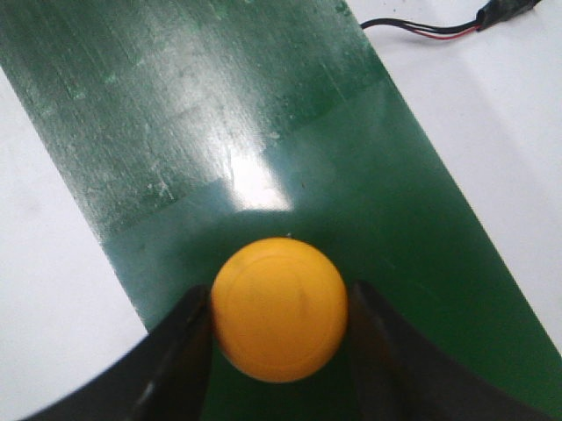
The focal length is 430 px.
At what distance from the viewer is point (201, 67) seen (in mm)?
191

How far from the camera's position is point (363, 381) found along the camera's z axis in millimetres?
100

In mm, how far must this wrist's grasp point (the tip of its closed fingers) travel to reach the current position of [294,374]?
15

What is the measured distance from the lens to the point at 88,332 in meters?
0.253

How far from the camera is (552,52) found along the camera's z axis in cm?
27.5

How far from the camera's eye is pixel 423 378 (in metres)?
0.072

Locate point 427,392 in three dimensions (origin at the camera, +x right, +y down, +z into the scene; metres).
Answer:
(0.023, 0.030, 0.068)

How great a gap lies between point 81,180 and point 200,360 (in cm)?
12.2

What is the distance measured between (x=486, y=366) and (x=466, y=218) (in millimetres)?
63

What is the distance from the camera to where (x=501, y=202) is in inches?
10.32

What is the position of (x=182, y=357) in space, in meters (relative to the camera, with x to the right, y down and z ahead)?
(-0.018, 0.029, 0.081)

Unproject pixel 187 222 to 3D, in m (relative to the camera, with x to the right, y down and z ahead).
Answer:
(-0.039, 0.010, 0.187)

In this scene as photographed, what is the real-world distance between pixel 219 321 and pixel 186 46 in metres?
0.131

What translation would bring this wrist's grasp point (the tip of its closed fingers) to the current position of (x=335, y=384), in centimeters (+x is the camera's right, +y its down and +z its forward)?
(2.1, 4.6, 6.8)

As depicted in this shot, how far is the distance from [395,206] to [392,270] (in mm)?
28

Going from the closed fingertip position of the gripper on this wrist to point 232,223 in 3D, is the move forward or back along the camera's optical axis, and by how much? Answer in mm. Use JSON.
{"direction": "forward", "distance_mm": 71}

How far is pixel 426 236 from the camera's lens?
188 millimetres

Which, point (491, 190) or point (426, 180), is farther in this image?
point (491, 190)

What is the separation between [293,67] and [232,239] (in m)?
0.081

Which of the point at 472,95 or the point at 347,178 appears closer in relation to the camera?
the point at 347,178

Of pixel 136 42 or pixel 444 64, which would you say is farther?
pixel 444 64

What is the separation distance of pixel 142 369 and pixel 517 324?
0.170 meters

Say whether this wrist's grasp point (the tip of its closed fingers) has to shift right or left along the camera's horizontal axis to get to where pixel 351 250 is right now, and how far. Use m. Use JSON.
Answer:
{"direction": "right", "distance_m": 0.029}

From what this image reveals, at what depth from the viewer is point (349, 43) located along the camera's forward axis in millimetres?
193

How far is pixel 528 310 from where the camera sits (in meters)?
0.187
